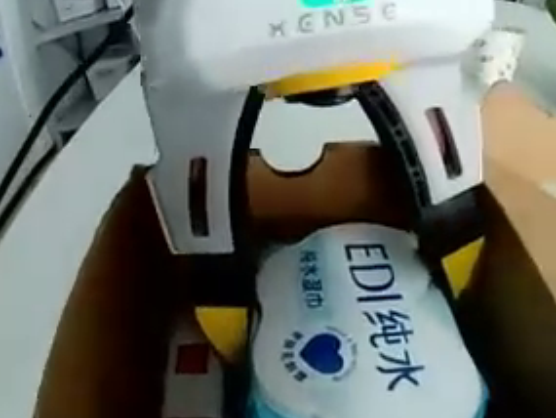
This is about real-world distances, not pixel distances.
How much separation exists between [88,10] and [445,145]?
234.2 centimetres

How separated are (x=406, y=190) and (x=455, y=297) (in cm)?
5.2

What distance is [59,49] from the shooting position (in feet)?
6.973

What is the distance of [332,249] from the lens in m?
0.168

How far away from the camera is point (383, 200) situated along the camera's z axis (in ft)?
0.618

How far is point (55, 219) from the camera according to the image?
0.319 metres

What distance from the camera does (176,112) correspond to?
123mm

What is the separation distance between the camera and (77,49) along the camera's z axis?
7.544 feet

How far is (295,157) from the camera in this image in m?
0.352

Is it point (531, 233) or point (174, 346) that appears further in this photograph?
point (174, 346)

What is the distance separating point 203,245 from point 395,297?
0.071 meters

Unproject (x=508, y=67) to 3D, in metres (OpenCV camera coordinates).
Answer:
(0.287, -0.192, 0.451)

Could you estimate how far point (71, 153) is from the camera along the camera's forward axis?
415mm

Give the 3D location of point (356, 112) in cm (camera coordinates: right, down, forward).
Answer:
(7.9, -10.2, 41.7)

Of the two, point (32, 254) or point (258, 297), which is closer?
point (258, 297)

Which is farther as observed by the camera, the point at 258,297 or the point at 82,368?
the point at 258,297

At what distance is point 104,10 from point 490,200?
2.322 m

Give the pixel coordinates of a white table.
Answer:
(12, 387)
